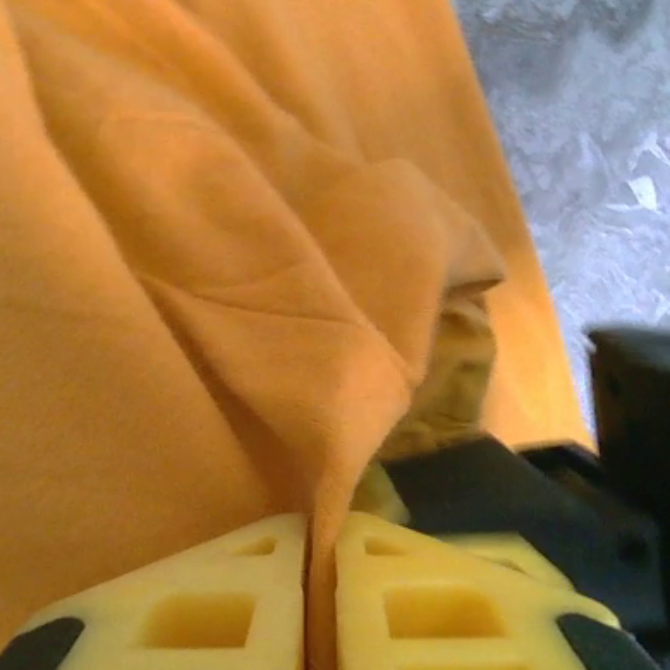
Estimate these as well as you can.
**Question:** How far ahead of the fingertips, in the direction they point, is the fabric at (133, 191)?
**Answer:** 82 mm along the approach axis.

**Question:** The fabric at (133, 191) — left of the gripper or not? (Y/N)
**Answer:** Y

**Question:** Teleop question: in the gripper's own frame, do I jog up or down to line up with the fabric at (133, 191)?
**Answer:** Move the gripper up.

